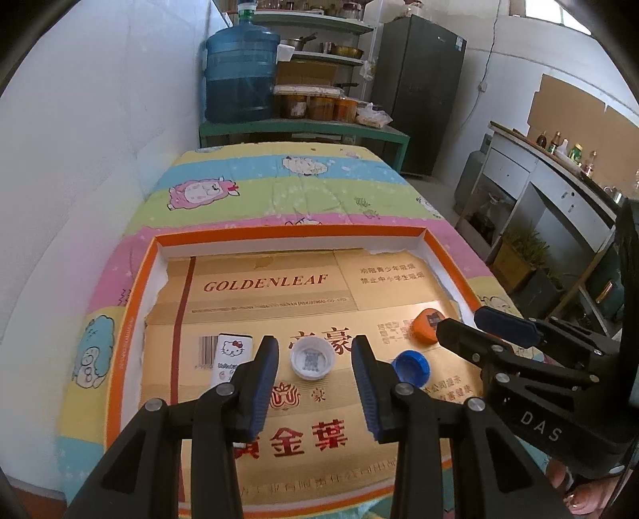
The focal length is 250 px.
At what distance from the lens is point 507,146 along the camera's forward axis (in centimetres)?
83.9

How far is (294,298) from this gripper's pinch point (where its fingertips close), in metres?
0.082

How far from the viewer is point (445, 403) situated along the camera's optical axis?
71mm

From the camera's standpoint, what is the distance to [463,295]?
0.212 meters

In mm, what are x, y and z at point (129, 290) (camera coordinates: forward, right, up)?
(194, -187, -11)

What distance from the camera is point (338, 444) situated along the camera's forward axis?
0.132 meters

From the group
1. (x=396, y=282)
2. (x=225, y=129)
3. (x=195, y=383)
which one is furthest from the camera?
(x=225, y=129)

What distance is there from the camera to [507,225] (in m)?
0.975

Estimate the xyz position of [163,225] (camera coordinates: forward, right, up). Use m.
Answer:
(0.271, -0.200, 0.070)

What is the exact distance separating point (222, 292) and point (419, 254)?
0.218m

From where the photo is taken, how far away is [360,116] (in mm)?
818

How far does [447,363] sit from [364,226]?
0.517ft

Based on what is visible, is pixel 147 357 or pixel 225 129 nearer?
pixel 147 357

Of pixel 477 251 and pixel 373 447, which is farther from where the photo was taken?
pixel 477 251

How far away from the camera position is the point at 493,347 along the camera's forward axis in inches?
3.87

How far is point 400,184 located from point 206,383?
463 mm

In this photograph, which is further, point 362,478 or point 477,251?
point 477,251

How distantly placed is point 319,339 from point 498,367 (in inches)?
4.62

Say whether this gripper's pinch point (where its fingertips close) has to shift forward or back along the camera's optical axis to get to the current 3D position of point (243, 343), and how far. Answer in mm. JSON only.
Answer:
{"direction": "forward", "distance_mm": 29}

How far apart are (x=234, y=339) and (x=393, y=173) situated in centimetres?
48.5

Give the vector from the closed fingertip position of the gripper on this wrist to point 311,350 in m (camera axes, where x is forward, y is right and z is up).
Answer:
(0.034, -0.003, -0.014)

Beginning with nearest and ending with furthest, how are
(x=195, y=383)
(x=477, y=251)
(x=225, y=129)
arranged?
(x=195, y=383) → (x=225, y=129) → (x=477, y=251)

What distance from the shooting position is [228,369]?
0.145 meters

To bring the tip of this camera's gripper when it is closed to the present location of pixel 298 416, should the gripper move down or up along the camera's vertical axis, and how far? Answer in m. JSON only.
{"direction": "down", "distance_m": 0.055}

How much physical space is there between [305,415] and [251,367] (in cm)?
7.7

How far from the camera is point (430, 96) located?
4.577 feet

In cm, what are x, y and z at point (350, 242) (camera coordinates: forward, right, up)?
(26.0, 3.6, 3.9)
